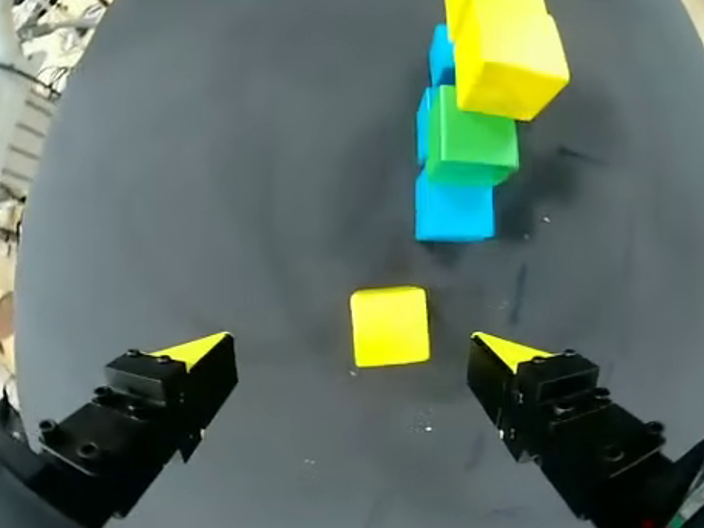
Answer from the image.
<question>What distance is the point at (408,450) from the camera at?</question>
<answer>About 6.1 in.</answer>
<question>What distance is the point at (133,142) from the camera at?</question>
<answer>About 6.7 in.</answer>
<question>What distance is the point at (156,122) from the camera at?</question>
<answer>About 6.7 in.</answer>
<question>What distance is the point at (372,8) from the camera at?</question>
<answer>About 6.4 in.</answer>
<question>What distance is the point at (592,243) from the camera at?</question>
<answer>About 6.0 in.</answer>
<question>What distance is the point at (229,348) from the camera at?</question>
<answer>About 4.1 in.</answer>
